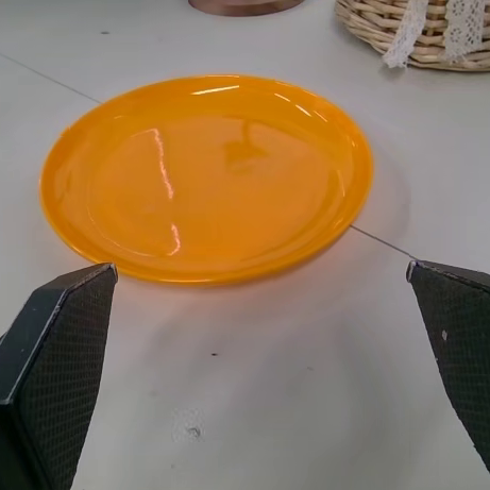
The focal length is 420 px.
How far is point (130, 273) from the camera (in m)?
0.204
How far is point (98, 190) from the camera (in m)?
0.267
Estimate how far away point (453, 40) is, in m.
0.304
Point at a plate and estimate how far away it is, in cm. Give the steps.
Location: (199, 180)
Opposite edges: (41, 179), (371, 179)
Size in the image = 371 - 41 = 330 px
Real size ≈ 19.7 cm
Depth = focal length × real size / size in the image = 420 × 19.7 / 330 = 25.1 cm
